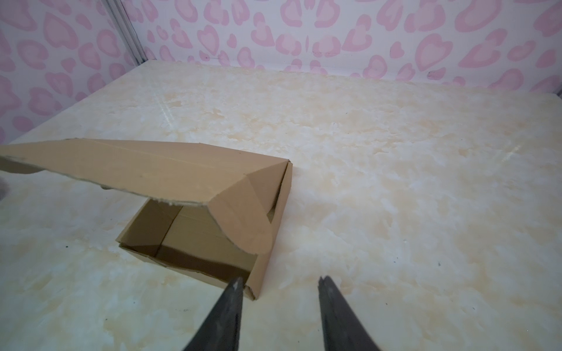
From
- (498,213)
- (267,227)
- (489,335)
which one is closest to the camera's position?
(267,227)

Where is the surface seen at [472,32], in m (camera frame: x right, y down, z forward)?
(0.424, -0.297, 0.432)

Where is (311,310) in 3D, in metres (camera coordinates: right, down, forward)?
(0.033, 0.131, 0.205)

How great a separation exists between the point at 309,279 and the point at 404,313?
0.10m

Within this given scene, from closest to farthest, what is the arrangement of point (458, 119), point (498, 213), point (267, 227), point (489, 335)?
point (267, 227) → point (489, 335) → point (498, 213) → point (458, 119)

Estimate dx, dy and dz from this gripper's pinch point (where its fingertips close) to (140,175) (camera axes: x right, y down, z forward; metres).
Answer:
(-0.073, -0.051, 0.011)

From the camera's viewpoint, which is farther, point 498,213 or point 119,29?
point 119,29

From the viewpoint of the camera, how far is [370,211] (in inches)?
10.79

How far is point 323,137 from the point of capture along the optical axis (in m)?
0.38

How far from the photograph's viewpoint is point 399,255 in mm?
236

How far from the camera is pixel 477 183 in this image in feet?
0.97

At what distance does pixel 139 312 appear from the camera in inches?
8.28

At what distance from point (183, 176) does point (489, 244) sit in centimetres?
34.4

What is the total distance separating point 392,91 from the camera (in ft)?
1.55

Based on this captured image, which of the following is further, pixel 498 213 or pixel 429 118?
pixel 429 118

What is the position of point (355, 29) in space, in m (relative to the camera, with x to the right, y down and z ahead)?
(0.189, -0.341, 0.489)

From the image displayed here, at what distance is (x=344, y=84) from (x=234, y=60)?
14.06 inches

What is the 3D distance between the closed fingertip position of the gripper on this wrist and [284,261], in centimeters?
15.0

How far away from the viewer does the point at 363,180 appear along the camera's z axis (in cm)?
30.9

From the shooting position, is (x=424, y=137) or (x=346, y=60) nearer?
(x=424, y=137)

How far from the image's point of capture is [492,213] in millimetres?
264

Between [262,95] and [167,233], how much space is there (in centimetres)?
35.6

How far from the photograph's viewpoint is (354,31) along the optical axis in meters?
0.49

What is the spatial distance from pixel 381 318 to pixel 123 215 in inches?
13.88

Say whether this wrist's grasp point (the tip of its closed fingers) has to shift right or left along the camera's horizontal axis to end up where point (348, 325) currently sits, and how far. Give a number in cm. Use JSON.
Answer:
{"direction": "right", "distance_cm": 2.4}

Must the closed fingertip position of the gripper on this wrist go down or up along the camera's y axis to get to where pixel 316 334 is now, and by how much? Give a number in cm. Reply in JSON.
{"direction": "down", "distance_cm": 9.4}

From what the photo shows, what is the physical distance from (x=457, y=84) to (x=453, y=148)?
279mm
